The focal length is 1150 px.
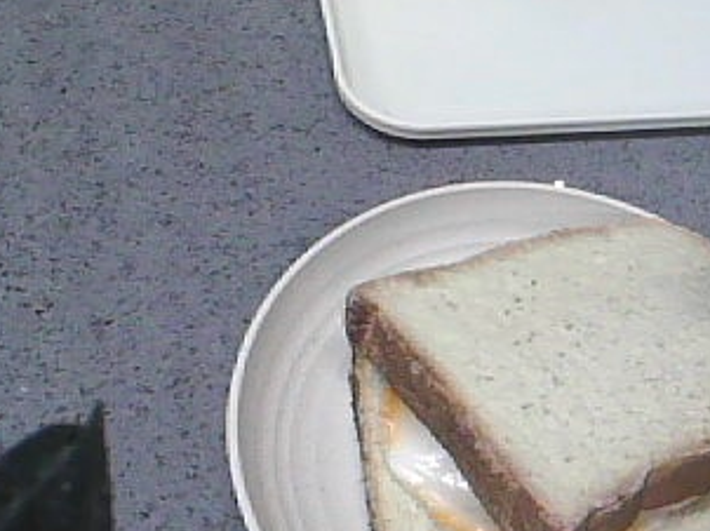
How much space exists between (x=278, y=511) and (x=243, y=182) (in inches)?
5.71

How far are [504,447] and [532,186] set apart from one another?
0.13m

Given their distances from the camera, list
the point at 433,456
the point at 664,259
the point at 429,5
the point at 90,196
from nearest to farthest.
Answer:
the point at 433,456
the point at 664,259
the point at 90,196
the point at 429,5

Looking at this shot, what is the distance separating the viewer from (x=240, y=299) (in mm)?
417

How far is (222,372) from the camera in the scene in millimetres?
398

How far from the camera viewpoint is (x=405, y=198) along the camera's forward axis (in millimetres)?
414

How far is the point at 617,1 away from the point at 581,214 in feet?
0.54

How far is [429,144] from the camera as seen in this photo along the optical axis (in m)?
0.47

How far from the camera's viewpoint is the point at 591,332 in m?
0.36

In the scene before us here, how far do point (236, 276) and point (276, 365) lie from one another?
0.05 meters

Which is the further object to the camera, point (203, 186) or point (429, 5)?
point (429, 5)

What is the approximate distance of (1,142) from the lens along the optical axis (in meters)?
0.46

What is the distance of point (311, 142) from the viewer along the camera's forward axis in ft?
1.53

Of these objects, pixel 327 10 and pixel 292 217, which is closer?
pixel 292 217

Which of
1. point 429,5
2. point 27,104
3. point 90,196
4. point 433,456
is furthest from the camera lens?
point 429,5

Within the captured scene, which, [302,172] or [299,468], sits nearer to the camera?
[299,468]

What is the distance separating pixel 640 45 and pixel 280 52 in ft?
0.54

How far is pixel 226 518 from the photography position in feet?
1.20

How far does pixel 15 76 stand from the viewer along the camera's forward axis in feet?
1.57

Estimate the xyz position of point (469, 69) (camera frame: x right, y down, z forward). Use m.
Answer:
(0.049, -0.086, 0.499)

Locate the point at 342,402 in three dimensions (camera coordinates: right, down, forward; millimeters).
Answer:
(-4, 46, 389)

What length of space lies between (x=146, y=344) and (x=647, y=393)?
0.554ft

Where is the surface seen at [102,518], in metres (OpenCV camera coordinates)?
(-0.021, 0.021, 0.102)
